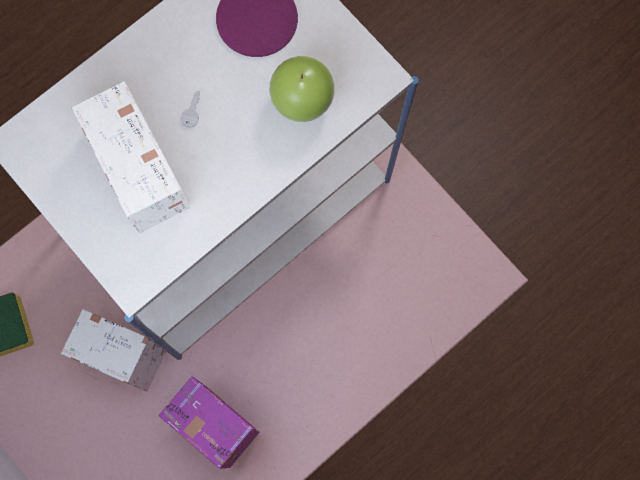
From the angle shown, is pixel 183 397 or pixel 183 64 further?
pixel 183 397

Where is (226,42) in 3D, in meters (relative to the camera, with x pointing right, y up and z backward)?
(-0.101, 0.213, -1.069)

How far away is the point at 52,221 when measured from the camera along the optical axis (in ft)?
3.375

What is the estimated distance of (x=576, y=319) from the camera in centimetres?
226.6

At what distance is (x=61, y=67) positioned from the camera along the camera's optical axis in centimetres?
238.8

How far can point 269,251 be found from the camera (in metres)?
1.411

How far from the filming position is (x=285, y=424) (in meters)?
1.371

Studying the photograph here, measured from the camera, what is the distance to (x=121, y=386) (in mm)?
1381

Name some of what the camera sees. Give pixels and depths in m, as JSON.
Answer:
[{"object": "key", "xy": [191, 112], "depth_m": 1.052}]

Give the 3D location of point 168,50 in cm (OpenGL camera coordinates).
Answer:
(-16.3, 20.4, -107.1)

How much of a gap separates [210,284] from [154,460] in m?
0.305

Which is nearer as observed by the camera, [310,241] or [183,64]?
[183,64]

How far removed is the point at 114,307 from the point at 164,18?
484mm

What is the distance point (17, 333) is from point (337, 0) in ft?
2.114

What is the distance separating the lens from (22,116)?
3.455ft

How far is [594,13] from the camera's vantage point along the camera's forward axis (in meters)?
2.431

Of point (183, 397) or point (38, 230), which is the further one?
point (38, 230)

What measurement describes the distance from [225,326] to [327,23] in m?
0.501
